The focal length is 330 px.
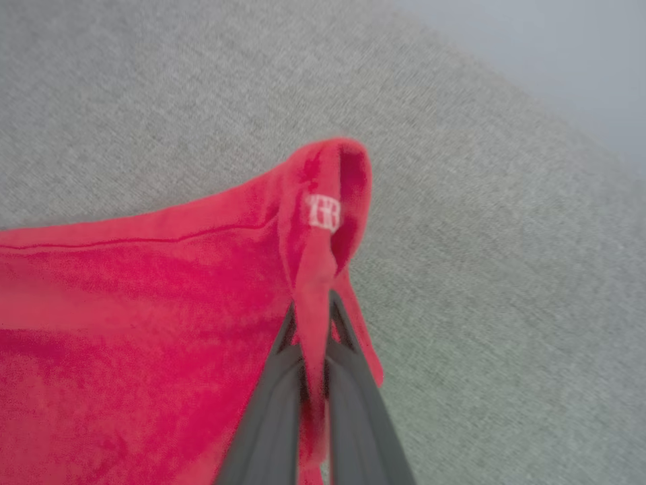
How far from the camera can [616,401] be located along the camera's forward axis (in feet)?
0.49

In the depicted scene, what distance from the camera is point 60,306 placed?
12.6 cm

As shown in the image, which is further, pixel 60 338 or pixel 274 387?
pixel 60 338

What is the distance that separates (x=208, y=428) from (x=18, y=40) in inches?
8.08

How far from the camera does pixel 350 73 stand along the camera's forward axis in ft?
0.53

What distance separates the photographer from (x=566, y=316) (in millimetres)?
153

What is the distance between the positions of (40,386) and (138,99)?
0.426 feet

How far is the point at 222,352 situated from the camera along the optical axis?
5.11 inches

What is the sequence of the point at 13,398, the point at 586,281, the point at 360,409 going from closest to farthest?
the point at 360,409 < the point at 13,398 < the point at 586,281

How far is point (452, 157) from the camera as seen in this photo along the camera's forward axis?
159 millimetres

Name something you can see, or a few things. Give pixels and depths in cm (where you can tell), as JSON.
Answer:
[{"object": "garment", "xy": [146, 289], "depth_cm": 13.0}, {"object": "small white tag", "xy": [324, 213]}]

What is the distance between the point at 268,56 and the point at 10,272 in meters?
0.15

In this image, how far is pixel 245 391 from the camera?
0.13 metres

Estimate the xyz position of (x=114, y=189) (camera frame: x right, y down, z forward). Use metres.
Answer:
(-0.094, -0.024, 0.143)

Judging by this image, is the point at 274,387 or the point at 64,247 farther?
the point at 64,247

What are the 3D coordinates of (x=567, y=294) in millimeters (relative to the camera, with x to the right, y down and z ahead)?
(111, 24, 155)

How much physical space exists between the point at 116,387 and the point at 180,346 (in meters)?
0.03

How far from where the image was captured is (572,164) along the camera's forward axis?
16.6 cm
